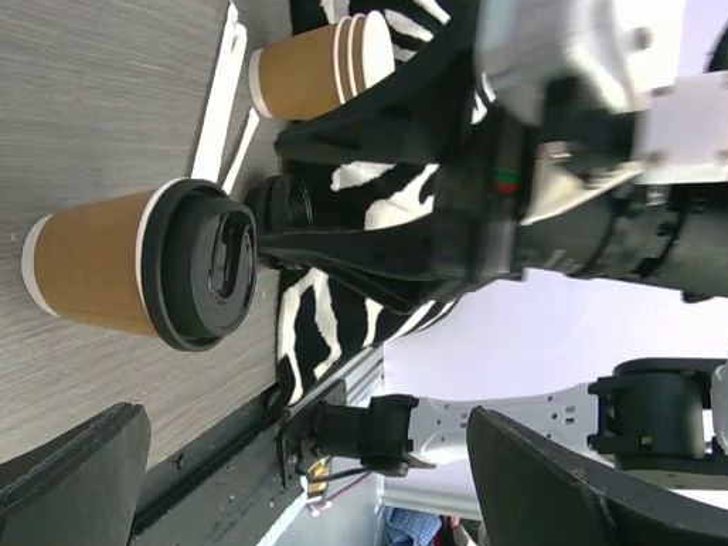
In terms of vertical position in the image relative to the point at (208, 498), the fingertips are further up.
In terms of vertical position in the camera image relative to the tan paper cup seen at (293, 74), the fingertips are further down.
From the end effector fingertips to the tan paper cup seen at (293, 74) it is 425 mm.
